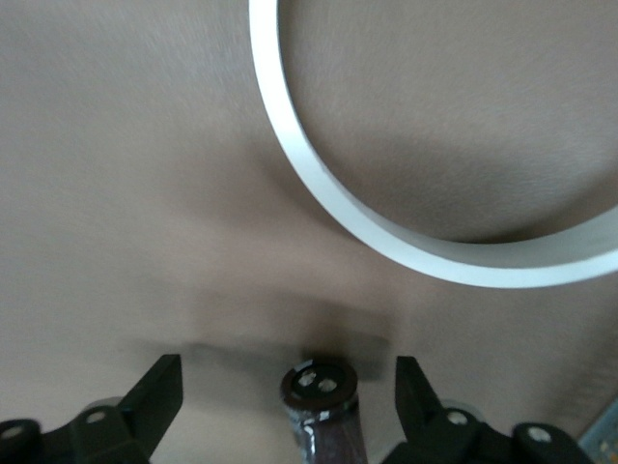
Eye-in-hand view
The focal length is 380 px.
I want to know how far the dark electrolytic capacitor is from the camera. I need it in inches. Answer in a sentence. The dark electrolytic capacitor sits about 5.5 inches away.
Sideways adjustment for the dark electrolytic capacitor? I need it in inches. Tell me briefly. Estimate: 0.5 inches right.
